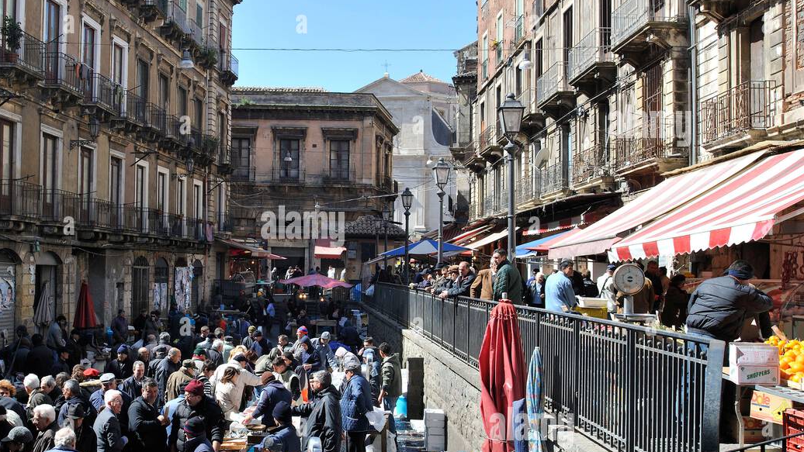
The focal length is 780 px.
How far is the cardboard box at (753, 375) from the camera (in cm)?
573.8
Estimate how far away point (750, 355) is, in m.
5.746
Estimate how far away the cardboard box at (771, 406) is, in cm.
572.3
